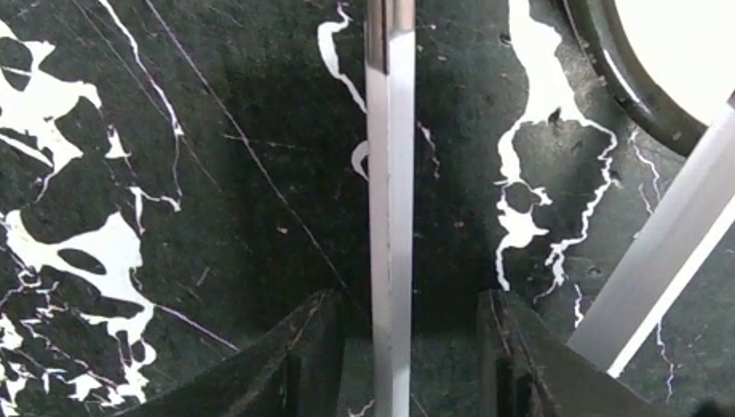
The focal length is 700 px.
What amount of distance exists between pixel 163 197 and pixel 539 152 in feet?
0.253

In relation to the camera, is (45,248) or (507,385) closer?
(507,385)

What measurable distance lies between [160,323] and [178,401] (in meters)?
0.076

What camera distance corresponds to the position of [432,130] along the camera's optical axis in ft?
0.449

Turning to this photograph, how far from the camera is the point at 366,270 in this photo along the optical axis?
152mm

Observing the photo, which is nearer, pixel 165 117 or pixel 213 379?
pixel 213 379

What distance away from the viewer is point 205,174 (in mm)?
144

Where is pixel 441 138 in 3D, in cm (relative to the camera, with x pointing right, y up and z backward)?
(1.5, 1.4, -13.7)

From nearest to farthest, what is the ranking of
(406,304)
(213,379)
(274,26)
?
(213,379)
(274,26)
(406,304)

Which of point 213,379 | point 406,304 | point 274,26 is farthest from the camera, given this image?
point 406,304

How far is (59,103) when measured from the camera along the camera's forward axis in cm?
14.0

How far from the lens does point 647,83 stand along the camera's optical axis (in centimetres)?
11.3

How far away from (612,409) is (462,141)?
0.229ft

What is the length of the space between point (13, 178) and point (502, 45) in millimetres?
101

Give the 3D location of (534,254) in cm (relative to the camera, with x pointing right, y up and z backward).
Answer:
(3.6, -1.0, -14.8)

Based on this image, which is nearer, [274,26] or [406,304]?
[274,26]

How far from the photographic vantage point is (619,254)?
14.6 cm

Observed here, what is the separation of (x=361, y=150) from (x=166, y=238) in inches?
1.82

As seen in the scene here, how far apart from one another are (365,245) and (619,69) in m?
0.064

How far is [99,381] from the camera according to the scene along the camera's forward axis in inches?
6.72

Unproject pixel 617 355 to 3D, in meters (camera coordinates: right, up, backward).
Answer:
(0.048, -0.028, -0.128)

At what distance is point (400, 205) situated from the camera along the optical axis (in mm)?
140

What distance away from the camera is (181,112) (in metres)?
0.139
